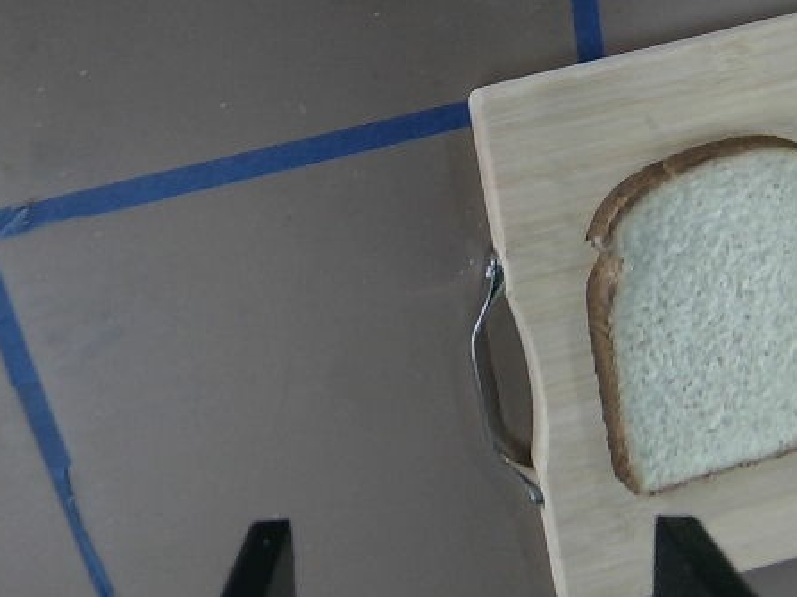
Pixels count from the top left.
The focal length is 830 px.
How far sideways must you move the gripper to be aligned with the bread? 0.108 m to the right, roughly.
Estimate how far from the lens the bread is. About 0.316 m.
